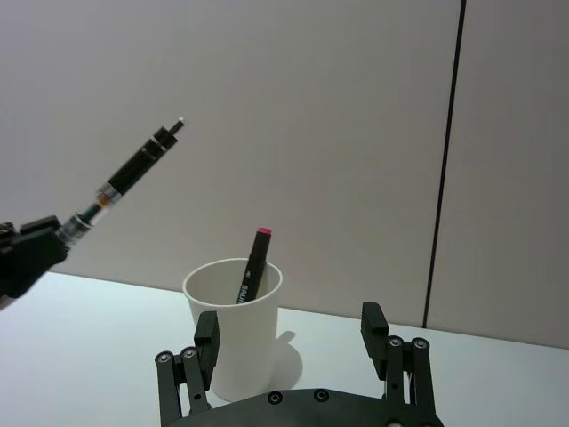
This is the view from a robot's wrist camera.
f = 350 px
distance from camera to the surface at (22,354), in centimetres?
41.0 cm
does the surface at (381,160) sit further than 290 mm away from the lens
yes
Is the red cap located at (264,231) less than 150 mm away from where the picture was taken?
no
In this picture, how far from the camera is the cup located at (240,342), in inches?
11.6 in
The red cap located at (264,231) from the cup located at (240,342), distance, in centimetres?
10.6 cm
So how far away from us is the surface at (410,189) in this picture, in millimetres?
374 mm
